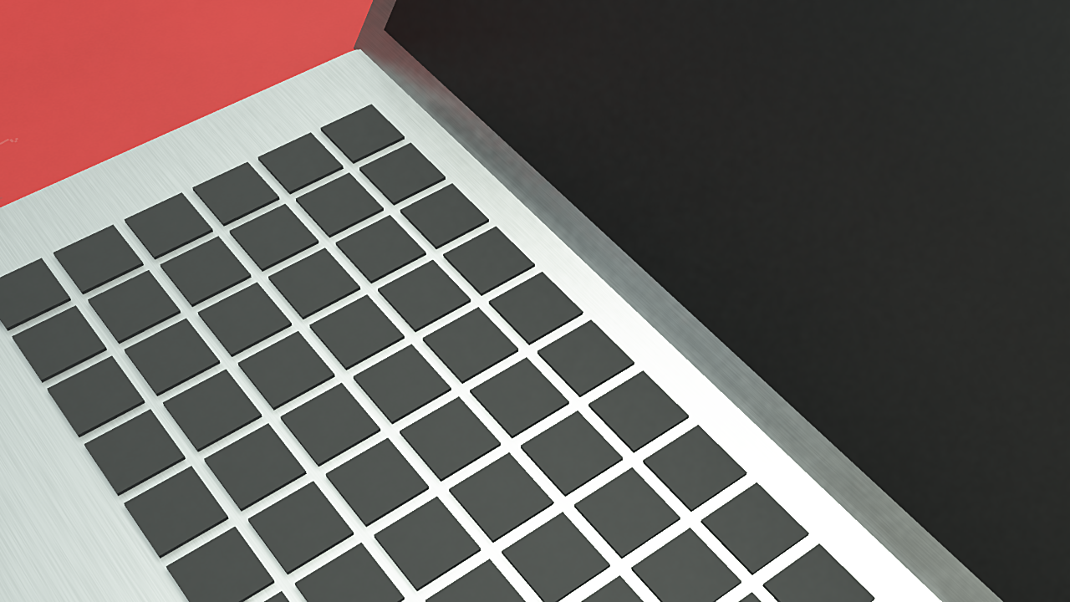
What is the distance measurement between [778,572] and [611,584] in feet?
0.11

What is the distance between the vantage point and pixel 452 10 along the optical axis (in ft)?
1.24

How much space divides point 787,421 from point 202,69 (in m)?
0.20

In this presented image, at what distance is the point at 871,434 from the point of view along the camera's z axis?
300 millimetres

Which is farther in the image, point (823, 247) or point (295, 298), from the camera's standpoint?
point (295, 298)

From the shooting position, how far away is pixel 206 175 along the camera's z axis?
1.216 feet

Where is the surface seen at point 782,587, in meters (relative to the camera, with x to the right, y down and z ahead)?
(0.050, 0.058, 0.292)

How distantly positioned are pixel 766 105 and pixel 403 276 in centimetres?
9.6

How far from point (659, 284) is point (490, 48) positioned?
8.1 cm

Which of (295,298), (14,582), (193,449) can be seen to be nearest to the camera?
(14,582)

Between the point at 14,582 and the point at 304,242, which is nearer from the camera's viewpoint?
the point at 14,582

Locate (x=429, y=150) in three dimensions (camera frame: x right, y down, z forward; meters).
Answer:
(-0.028, -0.039, 0.377)

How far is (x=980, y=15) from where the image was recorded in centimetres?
27.9

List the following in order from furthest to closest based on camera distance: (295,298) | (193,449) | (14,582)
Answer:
(295,298)
(193,449)
(14,582)

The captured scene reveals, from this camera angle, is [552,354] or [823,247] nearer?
[823,247]

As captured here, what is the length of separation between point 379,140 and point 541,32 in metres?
0.05

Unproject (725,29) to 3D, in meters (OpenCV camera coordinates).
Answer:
(0.042, -0.060, 0.319)

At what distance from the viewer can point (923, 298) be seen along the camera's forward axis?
0.952 feet

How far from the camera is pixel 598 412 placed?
32.0 centimetres

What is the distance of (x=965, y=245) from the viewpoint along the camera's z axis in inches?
11.15

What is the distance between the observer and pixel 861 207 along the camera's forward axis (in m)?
0.30

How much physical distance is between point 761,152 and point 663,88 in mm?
31

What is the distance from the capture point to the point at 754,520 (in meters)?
0.30
